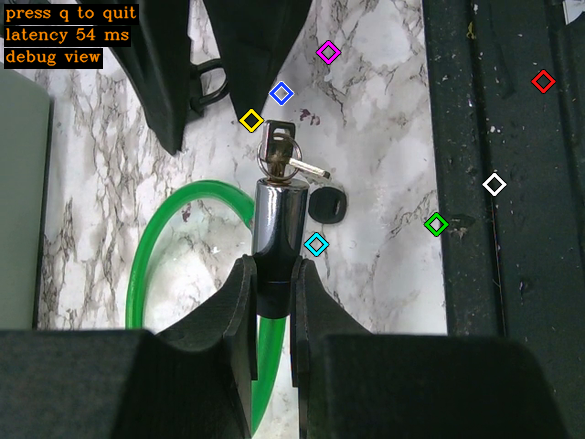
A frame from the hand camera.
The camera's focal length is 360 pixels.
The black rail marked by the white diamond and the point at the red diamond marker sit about 6.9 cm from each other.
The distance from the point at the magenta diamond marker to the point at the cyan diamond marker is 15.3 cm.
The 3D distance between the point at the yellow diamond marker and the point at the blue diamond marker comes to 8.6 cm.
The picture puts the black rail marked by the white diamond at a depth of 22.0 cm.
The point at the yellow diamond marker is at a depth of 22.3 cm.
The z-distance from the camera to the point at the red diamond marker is 21.6 cm.
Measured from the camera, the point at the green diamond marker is 22.9 cm away.
